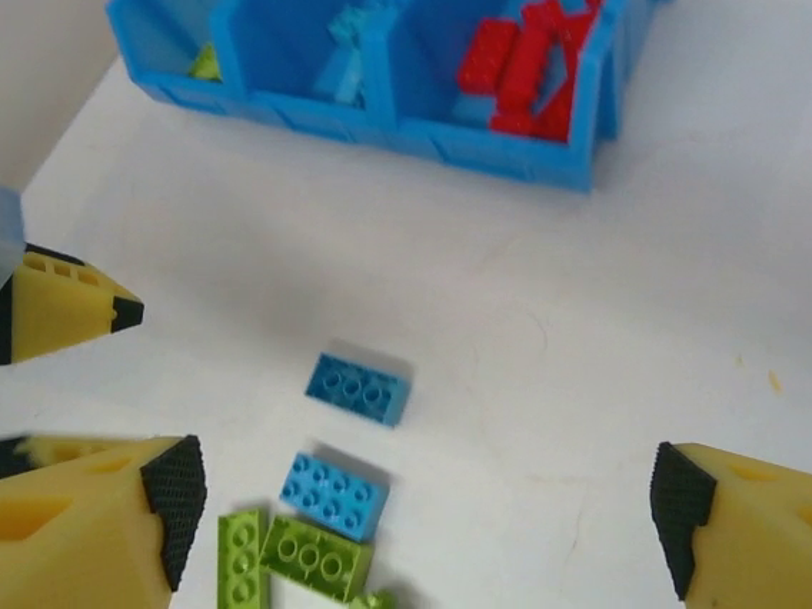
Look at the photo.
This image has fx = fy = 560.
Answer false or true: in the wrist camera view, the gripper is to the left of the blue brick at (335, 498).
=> False.
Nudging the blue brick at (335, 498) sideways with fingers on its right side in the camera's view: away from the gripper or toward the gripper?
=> Away from the gripper.
